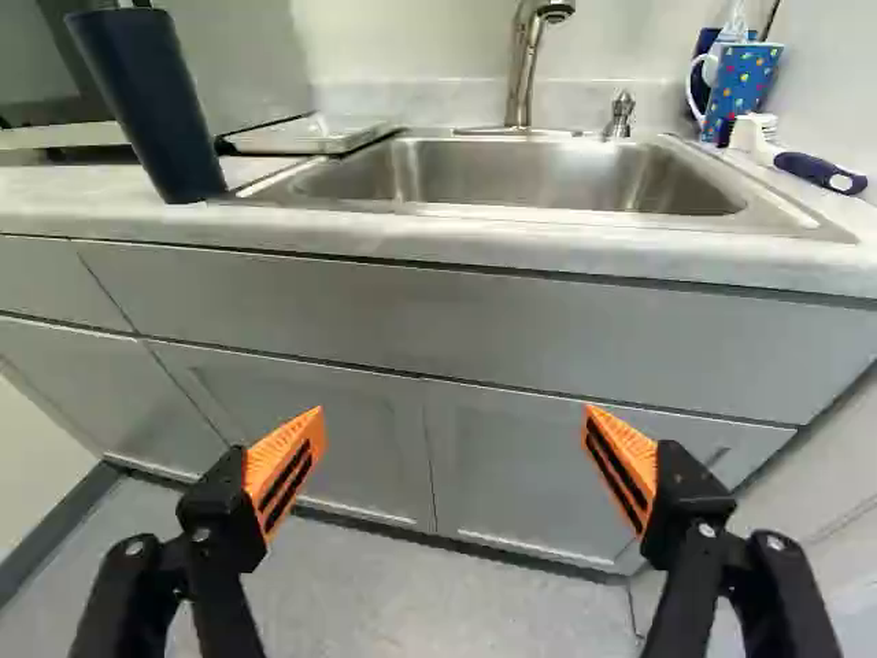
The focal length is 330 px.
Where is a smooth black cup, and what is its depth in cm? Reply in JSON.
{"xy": [129, 47], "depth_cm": 27.3}
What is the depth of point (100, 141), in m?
0.520
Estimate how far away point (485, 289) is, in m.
0.329
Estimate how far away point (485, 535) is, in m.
0.675
